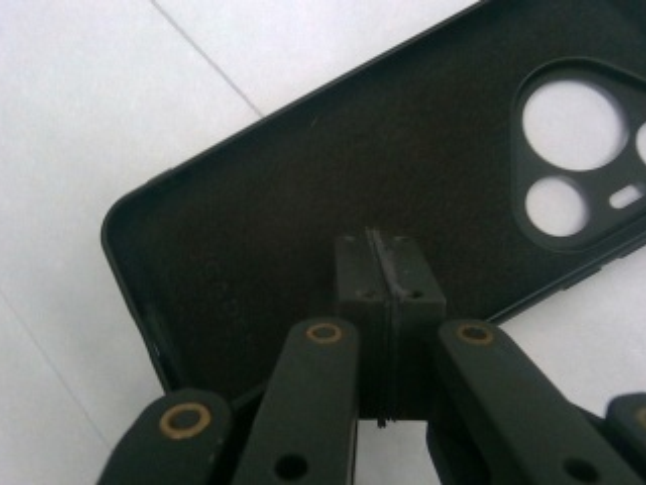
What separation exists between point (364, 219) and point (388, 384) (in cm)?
5.5

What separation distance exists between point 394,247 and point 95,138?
0.10 metres

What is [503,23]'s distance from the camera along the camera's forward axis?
0.422ft

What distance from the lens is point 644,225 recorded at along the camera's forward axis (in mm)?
115

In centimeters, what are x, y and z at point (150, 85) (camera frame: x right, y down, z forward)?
(-5.4, -4.9, 13.8)

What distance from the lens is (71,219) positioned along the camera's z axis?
0.13 metres

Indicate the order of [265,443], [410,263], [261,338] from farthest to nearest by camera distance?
[261,338] > [410,263] > [265,443]

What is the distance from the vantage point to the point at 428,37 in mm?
129

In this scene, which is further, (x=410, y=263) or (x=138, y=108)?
(x=138, y=108)

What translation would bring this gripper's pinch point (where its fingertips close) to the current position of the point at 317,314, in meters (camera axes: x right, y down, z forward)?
(-0.012, 0.012, 0.003)

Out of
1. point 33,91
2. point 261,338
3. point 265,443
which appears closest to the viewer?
point 265,443

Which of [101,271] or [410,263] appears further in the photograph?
[101,271]

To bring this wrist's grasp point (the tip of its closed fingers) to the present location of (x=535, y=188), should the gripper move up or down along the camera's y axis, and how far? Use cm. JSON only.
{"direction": "up", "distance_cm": 2.1}

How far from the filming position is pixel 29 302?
0.421 ft

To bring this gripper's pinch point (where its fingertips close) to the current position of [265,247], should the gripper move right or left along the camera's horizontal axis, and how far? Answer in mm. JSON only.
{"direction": "left", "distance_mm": 27}

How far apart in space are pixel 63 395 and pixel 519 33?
0.17 metres

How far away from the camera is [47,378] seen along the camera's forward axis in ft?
0.41

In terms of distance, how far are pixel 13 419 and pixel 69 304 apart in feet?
0.11

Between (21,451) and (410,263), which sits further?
(21,451)

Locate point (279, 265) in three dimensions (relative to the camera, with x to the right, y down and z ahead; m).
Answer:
(-0.012, 0.006, 0.122)

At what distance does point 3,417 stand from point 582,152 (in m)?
0.18

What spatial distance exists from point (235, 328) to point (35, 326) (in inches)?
2.34

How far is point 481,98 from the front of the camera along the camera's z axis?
12.6 cm

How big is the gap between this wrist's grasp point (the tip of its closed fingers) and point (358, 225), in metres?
0.01

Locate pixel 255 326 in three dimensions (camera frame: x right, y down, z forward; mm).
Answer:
(-18, 23, 119)

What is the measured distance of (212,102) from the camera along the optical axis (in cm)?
13.5

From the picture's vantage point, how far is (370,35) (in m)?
0.14
